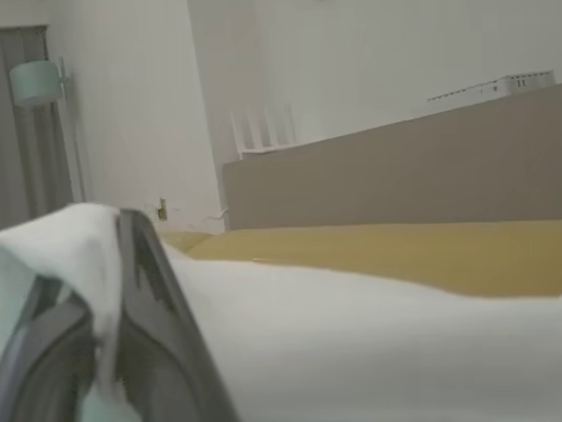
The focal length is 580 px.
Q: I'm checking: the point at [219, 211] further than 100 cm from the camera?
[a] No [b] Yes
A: b
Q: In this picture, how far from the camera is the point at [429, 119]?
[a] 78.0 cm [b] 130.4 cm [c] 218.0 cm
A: b
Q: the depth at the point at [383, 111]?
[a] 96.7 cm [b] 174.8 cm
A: b
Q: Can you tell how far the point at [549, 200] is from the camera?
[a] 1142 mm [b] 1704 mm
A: a
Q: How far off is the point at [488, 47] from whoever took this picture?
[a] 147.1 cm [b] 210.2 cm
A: a
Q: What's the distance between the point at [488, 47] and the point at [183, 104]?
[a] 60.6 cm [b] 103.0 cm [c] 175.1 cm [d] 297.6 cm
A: b
